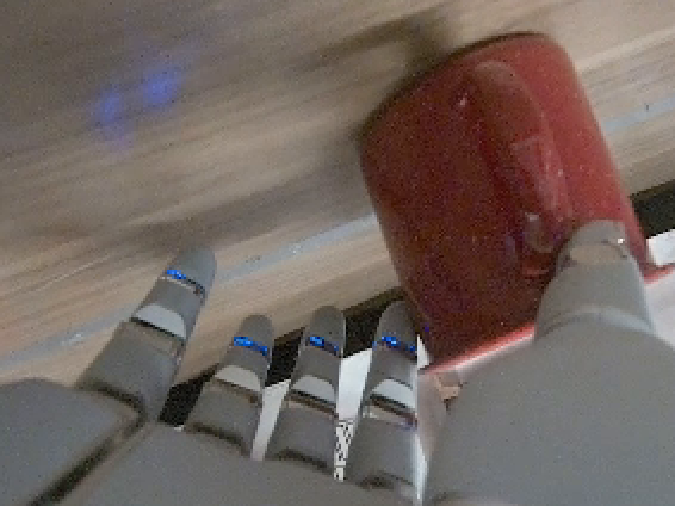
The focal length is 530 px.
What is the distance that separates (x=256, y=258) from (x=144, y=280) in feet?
0.171

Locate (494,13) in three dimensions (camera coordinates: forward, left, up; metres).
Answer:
(0.150, -0.043, 0.059)

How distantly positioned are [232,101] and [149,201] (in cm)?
5.0

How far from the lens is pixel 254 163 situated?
0.180 m

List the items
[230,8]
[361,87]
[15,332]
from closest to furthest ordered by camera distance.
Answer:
[230,8]
[361,87]
[15,332]

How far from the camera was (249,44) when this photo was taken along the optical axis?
0.428 feet

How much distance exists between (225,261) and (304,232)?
3.8 centimetres

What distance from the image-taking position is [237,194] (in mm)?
196

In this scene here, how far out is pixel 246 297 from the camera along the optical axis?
318 mm

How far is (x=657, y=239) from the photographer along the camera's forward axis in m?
0.464

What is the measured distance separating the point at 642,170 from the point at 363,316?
259 millimetres

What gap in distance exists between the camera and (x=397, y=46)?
0.151 meters

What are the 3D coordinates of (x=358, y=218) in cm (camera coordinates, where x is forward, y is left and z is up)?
(26.7, -1.2, 1.4)

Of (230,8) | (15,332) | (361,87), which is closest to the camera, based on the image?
(230,8)

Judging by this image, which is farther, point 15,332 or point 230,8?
point 15,332

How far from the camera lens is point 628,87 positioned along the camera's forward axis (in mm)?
241

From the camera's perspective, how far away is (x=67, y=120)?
0.131m

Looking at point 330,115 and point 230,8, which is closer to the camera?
point 230,8

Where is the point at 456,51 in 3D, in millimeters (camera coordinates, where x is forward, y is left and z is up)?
(156, -34, 51)

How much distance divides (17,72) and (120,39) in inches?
0.81

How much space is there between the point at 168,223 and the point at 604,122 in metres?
0.217

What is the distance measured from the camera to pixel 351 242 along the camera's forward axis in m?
0.294
